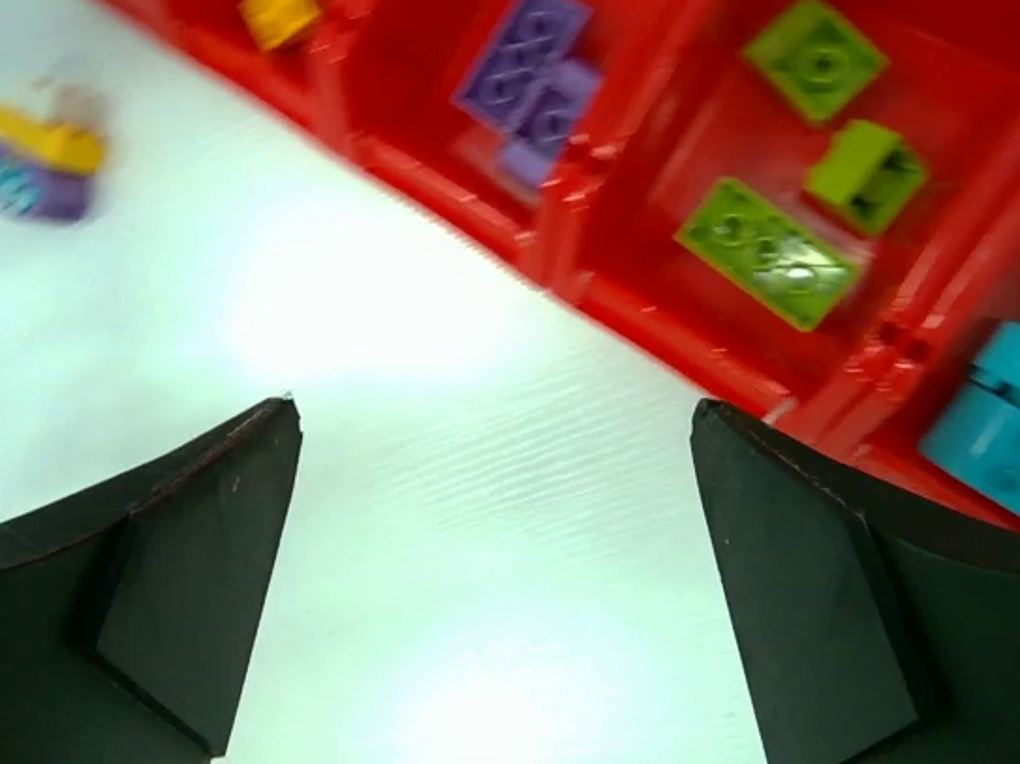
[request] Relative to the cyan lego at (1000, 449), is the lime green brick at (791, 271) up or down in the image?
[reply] up
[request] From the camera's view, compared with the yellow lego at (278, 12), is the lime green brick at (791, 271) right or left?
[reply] right
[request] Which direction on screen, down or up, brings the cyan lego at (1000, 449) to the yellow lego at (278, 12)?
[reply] up
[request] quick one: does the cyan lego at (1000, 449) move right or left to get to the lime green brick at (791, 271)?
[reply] left
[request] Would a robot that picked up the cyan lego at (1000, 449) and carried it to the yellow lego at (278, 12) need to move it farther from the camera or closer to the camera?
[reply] farther
